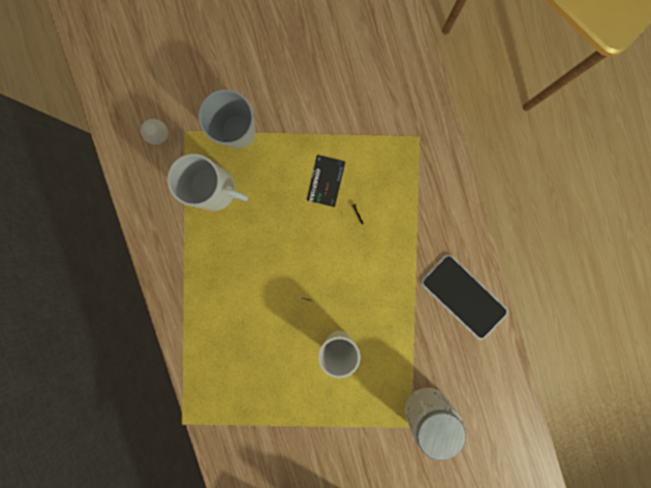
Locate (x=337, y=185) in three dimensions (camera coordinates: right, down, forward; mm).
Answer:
(23, -106, 767)

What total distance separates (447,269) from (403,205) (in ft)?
0.463

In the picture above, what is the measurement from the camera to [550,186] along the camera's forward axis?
1440 mm

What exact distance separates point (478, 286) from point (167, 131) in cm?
61.8

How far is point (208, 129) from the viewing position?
0.706 meters

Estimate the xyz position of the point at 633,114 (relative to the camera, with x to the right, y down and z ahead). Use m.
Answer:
(1.066, -0.450, 1.430)

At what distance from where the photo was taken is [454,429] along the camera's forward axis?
0.652m

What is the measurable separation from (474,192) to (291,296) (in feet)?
1.258

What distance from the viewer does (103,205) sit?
1392mm

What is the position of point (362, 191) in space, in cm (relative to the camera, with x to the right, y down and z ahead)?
(6.8, -9.5, 76.7)

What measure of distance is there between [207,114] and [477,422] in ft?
2.378

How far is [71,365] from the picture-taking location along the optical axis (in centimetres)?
101.0

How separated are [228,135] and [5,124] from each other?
67.2cm

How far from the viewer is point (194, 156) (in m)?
0.674

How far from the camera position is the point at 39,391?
893 millimetres

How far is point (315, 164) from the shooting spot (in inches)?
30.24

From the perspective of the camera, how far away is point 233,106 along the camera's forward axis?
73.6 centimetres
